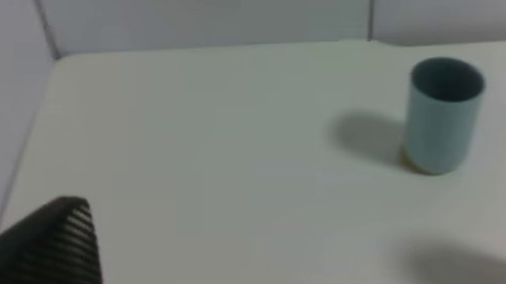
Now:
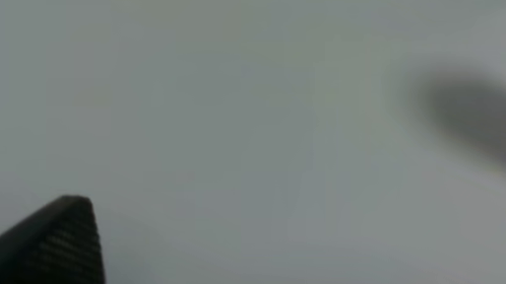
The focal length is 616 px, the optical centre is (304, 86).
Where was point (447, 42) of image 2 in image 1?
[413, 217]
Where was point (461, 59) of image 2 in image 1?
[427, 230]
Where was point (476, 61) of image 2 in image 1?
[438, 230]
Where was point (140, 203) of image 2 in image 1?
out of view
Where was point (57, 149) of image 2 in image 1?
out of view
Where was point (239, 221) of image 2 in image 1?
out of view
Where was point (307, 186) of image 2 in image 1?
out of view
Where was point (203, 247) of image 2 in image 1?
out of view
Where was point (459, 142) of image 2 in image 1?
out of view
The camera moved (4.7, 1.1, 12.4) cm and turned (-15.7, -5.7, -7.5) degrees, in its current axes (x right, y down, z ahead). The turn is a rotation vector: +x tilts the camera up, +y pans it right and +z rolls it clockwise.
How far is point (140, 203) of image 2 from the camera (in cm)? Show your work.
Same point in image 1: out of view, so can't triangulate
Estimated depth ≈ 36.0 cm
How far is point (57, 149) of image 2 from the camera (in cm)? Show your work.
Same point in image 1: out of view, so can't triangulate
Estimated depth ≈ 37.9 cm
